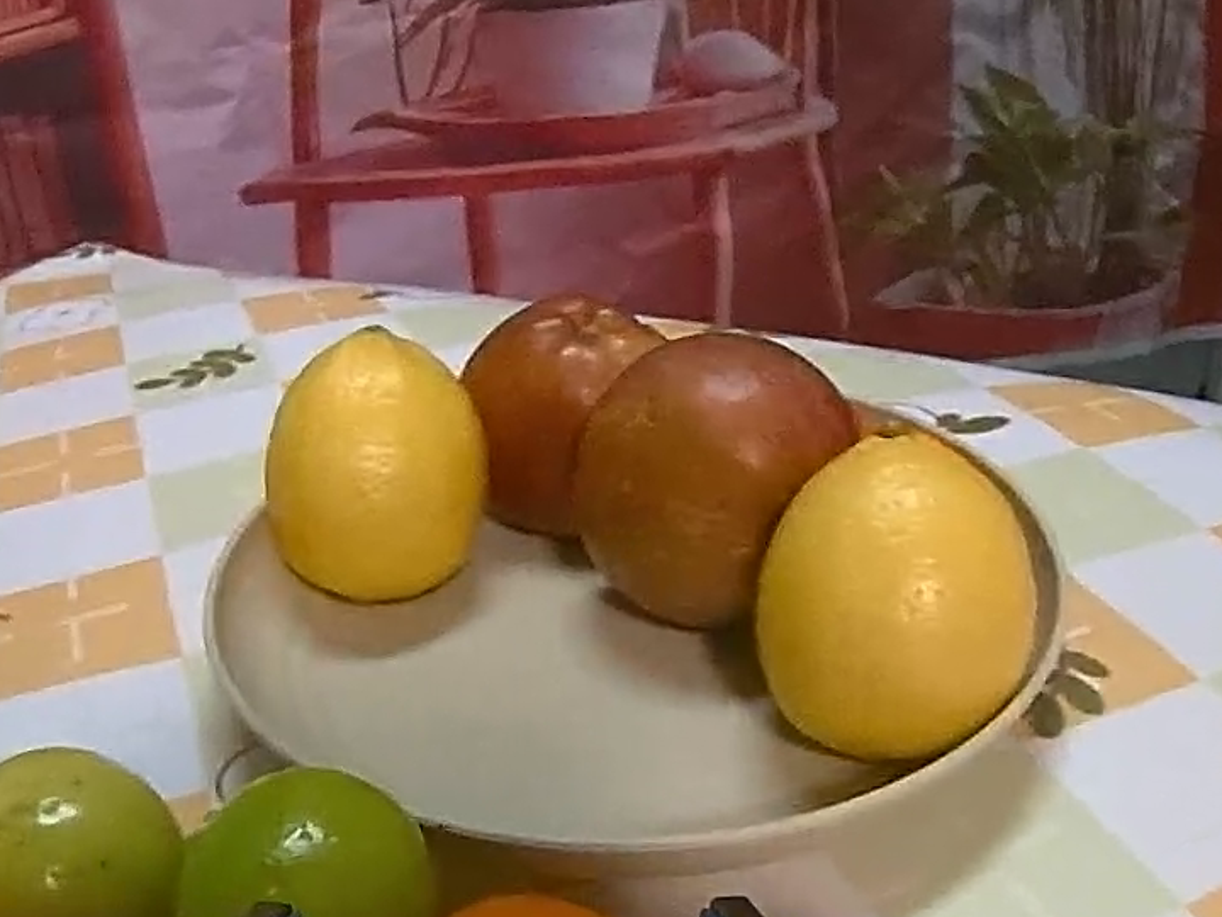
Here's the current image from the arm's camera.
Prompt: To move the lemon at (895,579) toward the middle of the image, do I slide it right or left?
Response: left

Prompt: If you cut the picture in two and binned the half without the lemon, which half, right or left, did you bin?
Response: left

